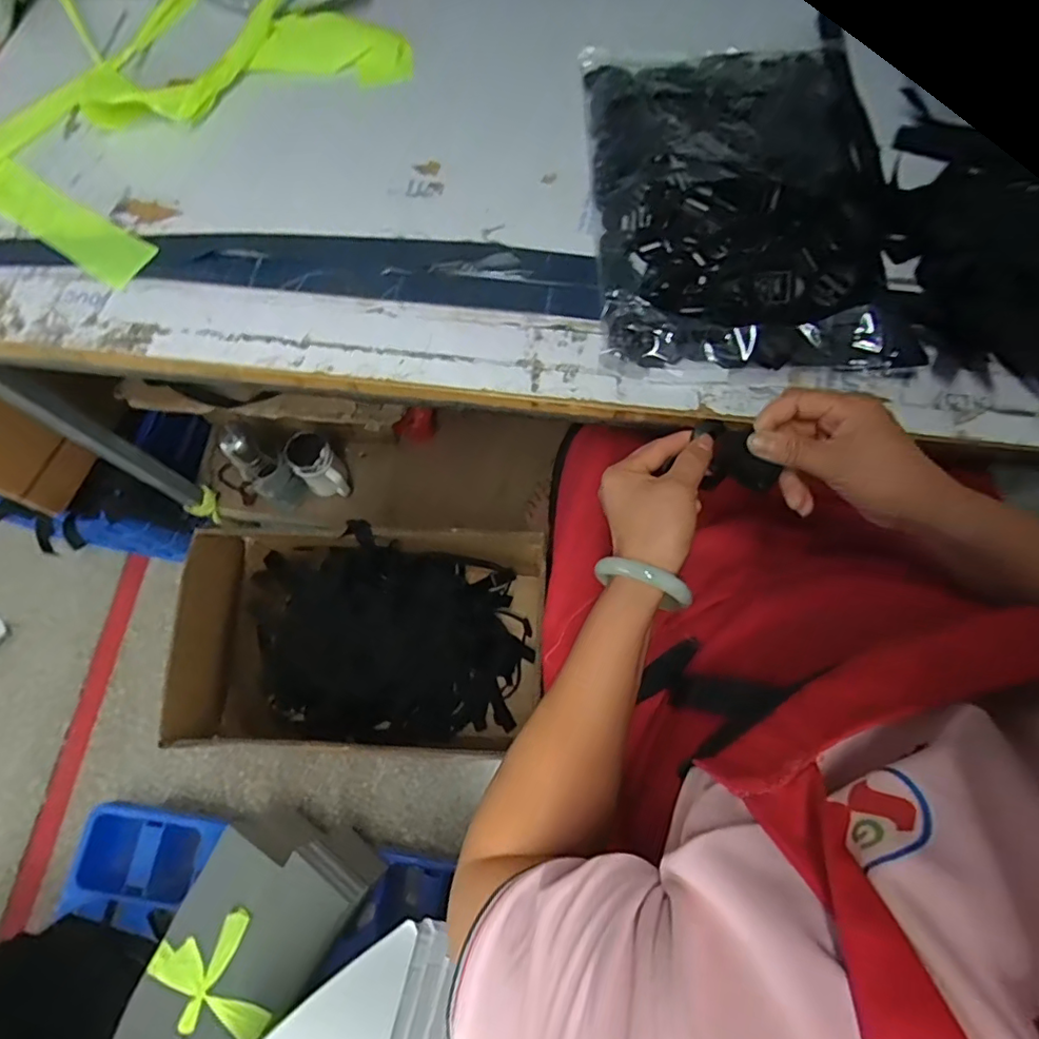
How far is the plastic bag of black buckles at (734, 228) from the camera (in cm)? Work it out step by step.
Endpoints: (591, 206), (887, 208)
Physical size: about 29.4 cm
Size in the image = sqrt((887 - 591)^2 + (208 - 206)^2) = 296 px
Focal length: about 590 px
Distance = focal length * physical size / size in the image = 590 * 29.4 / 296 = 58.6 cm
